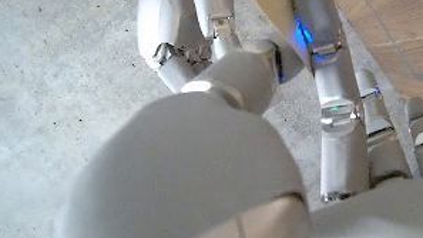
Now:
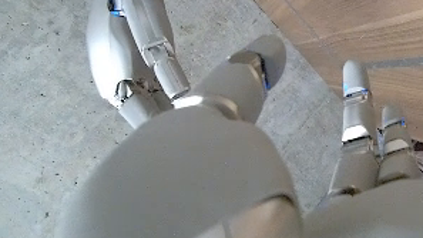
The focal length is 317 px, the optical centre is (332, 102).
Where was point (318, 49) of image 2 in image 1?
[392, 54]
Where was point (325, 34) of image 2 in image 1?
[402, 39]
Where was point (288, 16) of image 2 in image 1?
[365, 15]
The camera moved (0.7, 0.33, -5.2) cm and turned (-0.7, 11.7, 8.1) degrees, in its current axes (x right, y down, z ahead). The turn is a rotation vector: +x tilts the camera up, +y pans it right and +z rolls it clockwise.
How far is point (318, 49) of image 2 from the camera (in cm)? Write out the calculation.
Same point in image 1: (392, 54)
Lens distortion: small
Corrected for the turn = (392, 54) rotated by (0.7, -11.7, -8.1) degrees = (319, 47)
Parallax in y = 47 − 49 = -2 px, too small to triangulate
Estimated depth ≈ 83.0 cm
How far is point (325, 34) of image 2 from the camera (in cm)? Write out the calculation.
Same point in image 1: (402, 39)
Lens distortion: small, but non-square pixels can throw off triangulation
Estimated depth ≈ 72.1 cm
